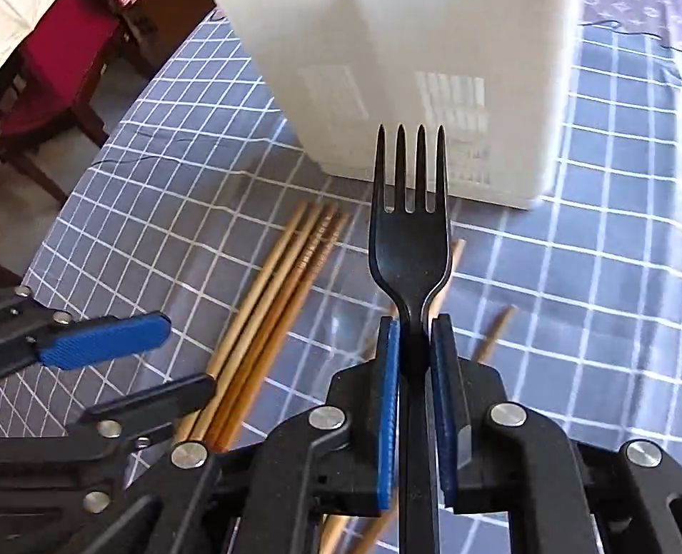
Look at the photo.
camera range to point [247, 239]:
26.0 cm
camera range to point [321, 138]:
21.9 cm
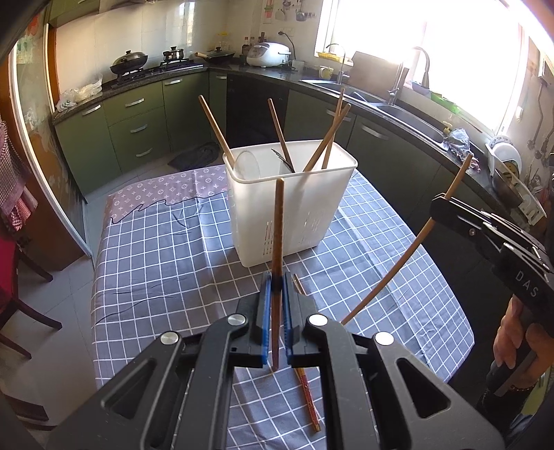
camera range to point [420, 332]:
24.3 cm
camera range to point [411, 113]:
89.0 cm
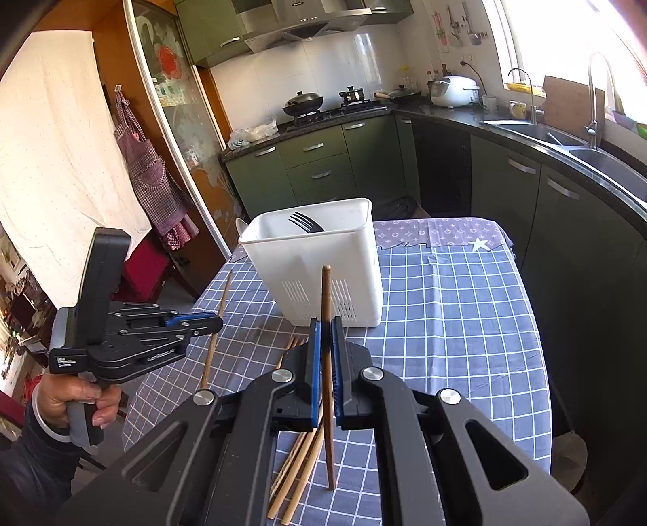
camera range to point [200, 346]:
36.9 cm
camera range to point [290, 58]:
154.4 cm
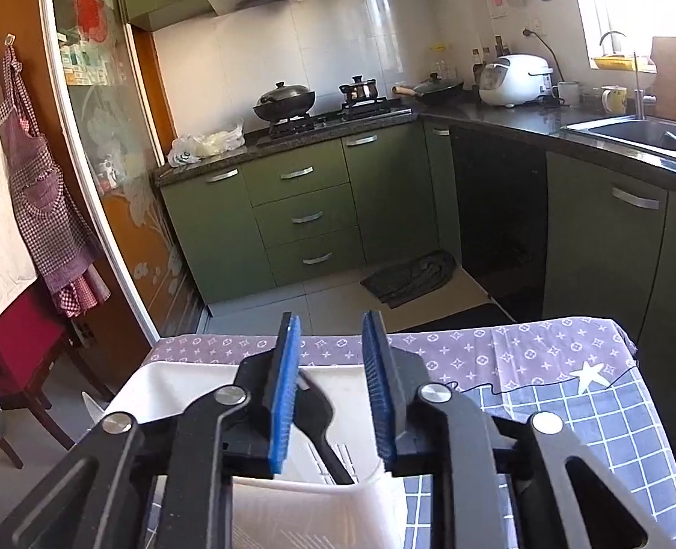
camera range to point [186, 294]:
169.1 cm
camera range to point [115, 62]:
122.3 cm
